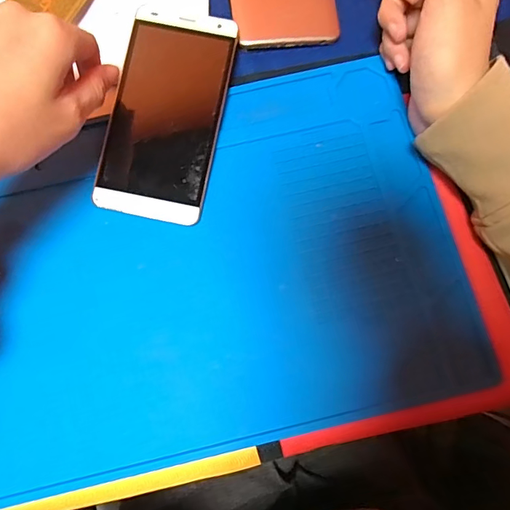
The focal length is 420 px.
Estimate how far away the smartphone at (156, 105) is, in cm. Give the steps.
Opposite edges: (187, 18), (144, 217)
Actual span parallel to the image plane ≈ 13.5 cm
Span in the image = √((187 - 144)² + (217 - 18)²) = 204 px
Distance from the camera = focal length · actual span / span in the image = 420 · 13.5 / 204 = 27.8 cm
